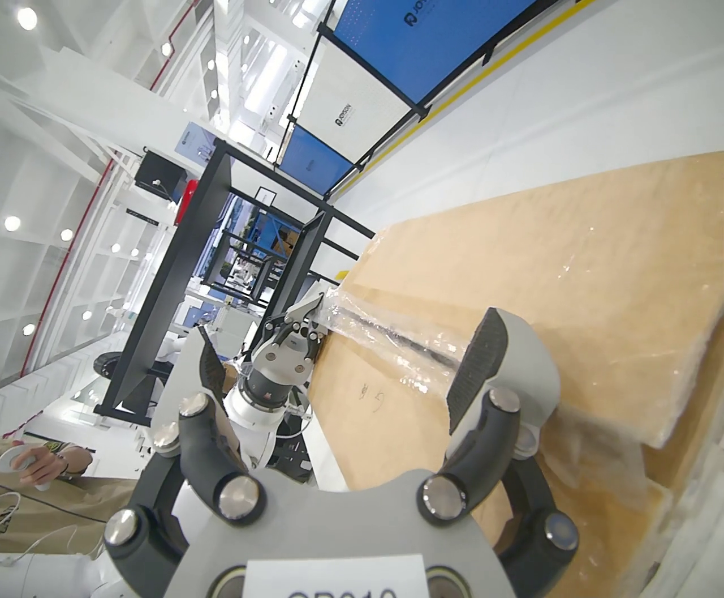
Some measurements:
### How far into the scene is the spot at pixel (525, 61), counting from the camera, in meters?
~1.45 m.

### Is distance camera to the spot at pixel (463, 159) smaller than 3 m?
Yep.

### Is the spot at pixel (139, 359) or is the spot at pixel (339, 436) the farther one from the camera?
The spot at pixel (139, 359).

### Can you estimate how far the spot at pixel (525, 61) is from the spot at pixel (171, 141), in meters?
~3.69 m.

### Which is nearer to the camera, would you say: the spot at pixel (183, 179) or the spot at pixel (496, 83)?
The spot at pixel (496, 83).

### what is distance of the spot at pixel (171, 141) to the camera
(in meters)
~3.19 m.

